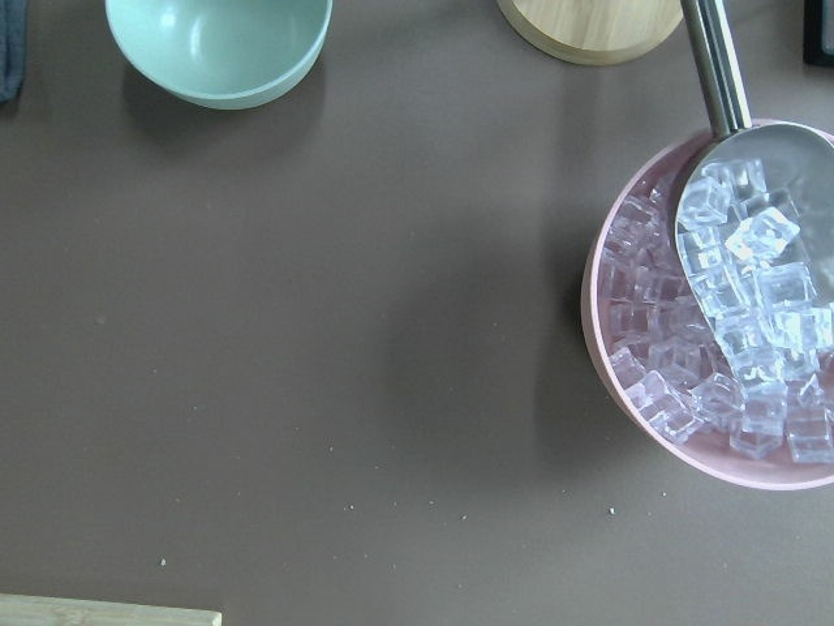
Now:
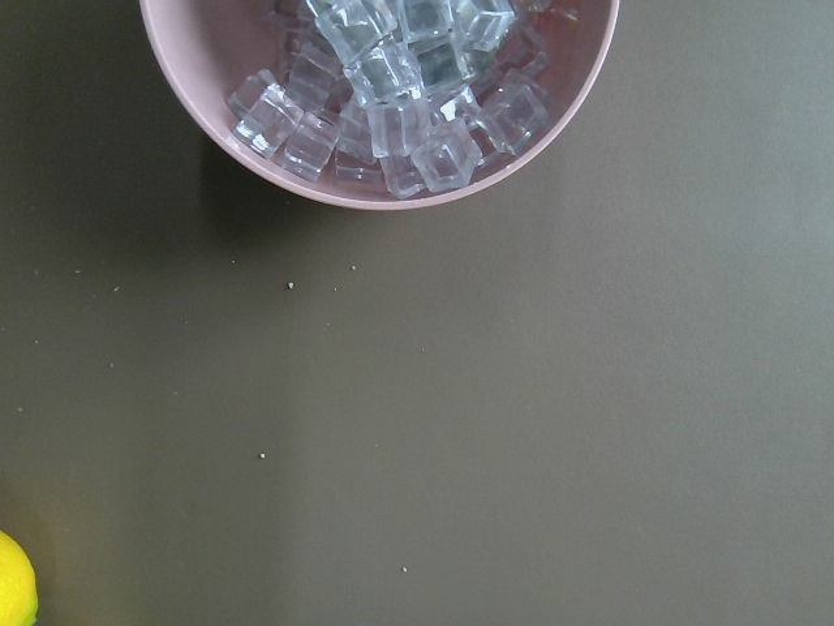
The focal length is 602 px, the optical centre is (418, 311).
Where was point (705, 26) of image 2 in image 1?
out of view
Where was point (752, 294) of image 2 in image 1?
out of view
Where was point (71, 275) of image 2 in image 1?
[425, 505]
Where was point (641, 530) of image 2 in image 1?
out of view
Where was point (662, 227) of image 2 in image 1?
out of view
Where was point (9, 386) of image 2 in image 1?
[369, 608]
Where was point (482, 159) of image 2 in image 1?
out of view
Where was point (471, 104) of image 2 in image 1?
[822, 389]
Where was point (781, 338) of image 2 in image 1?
out of view
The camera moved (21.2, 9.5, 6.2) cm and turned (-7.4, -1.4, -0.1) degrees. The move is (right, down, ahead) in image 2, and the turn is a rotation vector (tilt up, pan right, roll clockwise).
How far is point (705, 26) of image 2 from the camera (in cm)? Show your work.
In image 1: out of view, so can't triangulate
Estimated depth ~ 34.9 cm
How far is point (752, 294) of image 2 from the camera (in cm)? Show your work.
In image 1: out of view, so can't triangulate
Estimated depth ~ 35.4 cm
